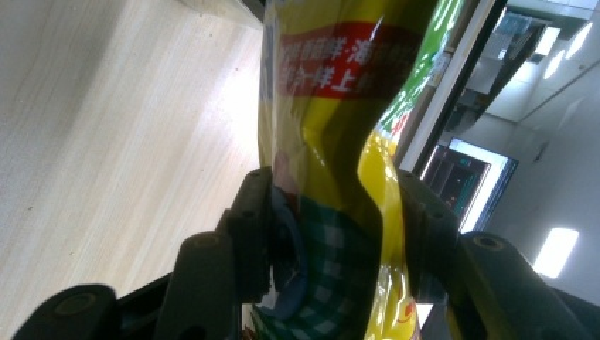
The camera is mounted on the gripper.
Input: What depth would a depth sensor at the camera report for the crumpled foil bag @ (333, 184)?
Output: In camera coordinates, the crumpled foil bag @ (333, 184) has a depth of 0.066 meters.
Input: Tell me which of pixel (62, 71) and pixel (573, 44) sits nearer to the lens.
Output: For pixel (62, 71) versus pixel (573, 44), closer to the camera is pixel (62, 71).
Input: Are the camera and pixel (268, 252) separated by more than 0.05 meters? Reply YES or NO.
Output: YES
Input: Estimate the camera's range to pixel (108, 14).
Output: Pixel (108, 14) lies at roughly 0.164 meters from the camera.
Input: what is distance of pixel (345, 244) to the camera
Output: The photo places pixel (345, 244) at a depth of 0.067 meters.
